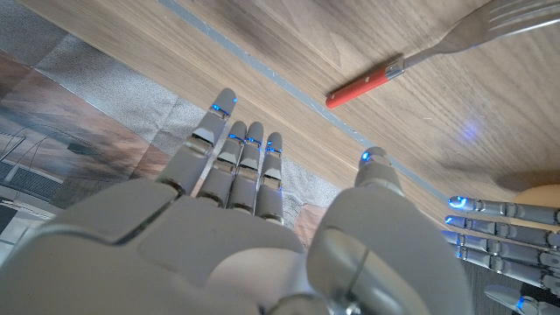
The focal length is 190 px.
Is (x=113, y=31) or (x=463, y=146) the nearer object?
(x=463, y=146)

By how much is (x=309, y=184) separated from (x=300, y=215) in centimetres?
9.6

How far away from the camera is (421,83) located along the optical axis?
0.625 feet

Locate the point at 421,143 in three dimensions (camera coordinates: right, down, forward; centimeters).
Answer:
(20.4, -2.4, 27.3)

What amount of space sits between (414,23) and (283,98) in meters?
0.180

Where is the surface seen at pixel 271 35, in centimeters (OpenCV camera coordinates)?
(-0.5, -12.6, 20.8)

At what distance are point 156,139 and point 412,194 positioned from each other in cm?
60.7

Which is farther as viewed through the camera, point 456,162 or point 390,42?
point 456,162

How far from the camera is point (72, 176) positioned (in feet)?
1.281

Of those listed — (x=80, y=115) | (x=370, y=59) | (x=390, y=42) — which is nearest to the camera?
(x=390, y=42)

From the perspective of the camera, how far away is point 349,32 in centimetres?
17.4

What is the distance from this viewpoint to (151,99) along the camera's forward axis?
451 mm

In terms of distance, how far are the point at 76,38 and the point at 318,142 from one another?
53.5 centimetres

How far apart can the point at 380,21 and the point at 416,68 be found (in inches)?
2.26

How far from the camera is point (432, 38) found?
0.152 m

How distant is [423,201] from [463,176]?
0.593 feet

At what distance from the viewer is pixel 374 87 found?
19.5cm

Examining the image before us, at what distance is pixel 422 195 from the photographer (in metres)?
0.430

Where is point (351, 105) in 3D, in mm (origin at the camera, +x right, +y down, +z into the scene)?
(100, -70, 257)

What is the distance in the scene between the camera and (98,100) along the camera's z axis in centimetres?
40.3

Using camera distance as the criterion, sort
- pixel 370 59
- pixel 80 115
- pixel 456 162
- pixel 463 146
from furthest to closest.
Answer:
pixel 80 115 → pixel 456 162 → pixel 463 146 → pixel 370 59

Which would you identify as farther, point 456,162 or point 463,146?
point 456,162

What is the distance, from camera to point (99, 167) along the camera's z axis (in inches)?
16.12
